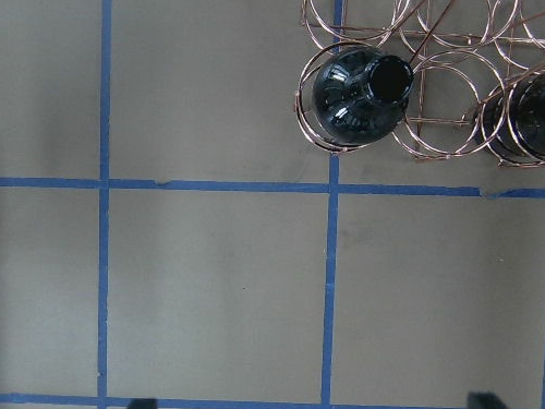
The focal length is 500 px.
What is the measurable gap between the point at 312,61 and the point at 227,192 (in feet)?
0.530

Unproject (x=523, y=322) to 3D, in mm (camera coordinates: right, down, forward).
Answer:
(267, 125, 531)

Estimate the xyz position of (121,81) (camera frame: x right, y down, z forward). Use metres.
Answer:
(-0.158, -0.129, 0.533)

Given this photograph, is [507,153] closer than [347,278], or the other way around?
[507,153]

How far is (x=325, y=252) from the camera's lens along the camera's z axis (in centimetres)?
53.4

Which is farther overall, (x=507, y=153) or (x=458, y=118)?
(x=458, y=118)

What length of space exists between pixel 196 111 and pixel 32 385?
34.9 centimetres

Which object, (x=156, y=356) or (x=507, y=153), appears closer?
(x=507, y=153)

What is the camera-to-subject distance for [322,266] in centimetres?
53.4

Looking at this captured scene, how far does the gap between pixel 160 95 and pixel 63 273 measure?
218mm

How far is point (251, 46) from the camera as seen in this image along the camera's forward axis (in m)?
0.528

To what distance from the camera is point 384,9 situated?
1.712 ft

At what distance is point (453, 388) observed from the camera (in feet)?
1.756

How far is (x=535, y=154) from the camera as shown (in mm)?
414

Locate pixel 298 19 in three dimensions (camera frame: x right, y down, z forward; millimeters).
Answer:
(26, -191, 525)

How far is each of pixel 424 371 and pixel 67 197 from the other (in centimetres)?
42.5

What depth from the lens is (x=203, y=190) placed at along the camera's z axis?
535 millimetres

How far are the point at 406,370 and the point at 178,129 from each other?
1.160 ft

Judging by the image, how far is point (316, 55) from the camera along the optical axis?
0.526 meters

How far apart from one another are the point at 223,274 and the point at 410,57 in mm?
300

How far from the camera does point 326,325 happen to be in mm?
537
